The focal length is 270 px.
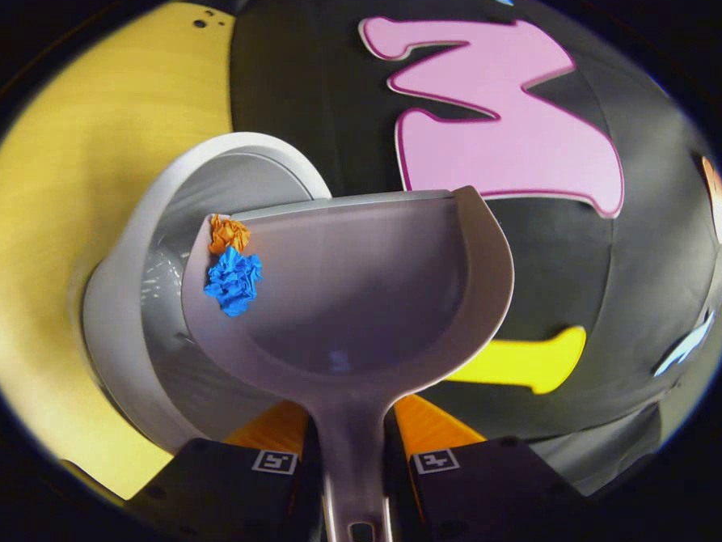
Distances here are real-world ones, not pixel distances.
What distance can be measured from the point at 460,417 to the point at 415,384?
52.7 centimetres

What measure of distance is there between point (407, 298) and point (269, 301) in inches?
3.74

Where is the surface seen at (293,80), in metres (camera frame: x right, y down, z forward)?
(-0.115, -0.387, 0.331)

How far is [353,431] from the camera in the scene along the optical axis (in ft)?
0.304

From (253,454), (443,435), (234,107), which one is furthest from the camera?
(234,107)

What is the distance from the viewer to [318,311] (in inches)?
6.71

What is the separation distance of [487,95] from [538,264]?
0.939 feet

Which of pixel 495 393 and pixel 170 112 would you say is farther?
pixel 495 393

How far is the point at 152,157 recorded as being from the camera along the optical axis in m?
0.249

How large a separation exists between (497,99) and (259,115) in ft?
1.376

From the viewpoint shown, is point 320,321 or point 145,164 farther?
point 145,164

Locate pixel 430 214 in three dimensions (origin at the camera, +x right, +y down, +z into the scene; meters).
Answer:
(0.053, -0.048, 0.188)

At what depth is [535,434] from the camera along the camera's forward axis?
40.6cm

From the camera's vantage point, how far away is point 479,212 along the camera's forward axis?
0.558 feet

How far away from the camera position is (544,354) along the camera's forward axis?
35.6 cm

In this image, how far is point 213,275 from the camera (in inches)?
6.20

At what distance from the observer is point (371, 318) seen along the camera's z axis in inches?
6.59

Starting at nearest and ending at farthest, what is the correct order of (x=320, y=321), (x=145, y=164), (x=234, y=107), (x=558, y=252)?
(x=320, y=321) → (x=145, y=164) → (x=558, y=252) → (x=234, y=107)

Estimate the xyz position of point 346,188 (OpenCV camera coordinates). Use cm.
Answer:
(-2.2, -15.0, 39.8)

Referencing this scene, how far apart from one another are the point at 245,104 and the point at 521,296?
653mm

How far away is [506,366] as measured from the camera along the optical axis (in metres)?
0.396

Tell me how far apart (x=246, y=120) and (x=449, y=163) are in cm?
40.4

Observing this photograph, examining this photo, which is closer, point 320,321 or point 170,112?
point 320,321
